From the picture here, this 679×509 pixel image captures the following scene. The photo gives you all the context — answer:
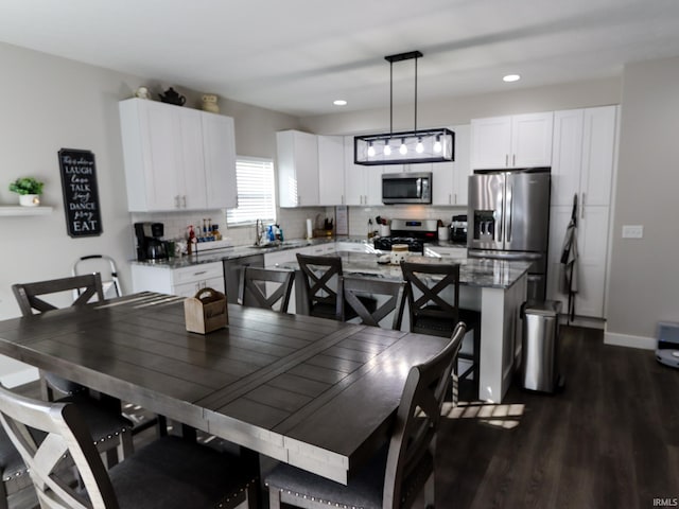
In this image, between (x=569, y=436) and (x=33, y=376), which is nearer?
(x=569, y=436)

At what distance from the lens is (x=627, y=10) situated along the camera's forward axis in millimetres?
2852

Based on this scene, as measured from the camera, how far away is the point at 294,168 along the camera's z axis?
5.80 metres

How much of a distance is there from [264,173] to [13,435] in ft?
15.9

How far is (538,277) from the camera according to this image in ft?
15.5

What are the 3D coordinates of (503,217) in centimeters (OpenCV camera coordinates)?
(184, -41, 481)

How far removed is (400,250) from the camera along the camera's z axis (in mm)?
3783

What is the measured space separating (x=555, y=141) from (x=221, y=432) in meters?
4.72

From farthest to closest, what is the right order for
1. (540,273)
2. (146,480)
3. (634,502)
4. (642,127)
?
(540,273), (642,127), (634,502), (146,480)

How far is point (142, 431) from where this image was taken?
8.66 ft

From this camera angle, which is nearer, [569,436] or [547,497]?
[547,497]

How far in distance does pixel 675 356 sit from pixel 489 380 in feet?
6.28

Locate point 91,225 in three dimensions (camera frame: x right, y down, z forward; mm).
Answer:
(-2221, -262, 3840)

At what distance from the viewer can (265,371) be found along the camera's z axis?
156 cm

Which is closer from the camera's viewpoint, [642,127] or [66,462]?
[66,462]

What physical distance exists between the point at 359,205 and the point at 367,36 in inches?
127

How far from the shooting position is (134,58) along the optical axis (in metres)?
3.65

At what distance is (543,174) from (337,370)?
396 centimetres

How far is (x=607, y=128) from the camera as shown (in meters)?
4.49

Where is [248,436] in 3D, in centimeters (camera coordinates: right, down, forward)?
(-26, 51, 121)

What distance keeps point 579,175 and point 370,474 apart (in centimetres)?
435

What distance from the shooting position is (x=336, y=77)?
4.35m

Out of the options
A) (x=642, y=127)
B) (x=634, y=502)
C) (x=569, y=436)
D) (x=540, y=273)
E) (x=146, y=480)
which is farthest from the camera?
(x=540, y=273)
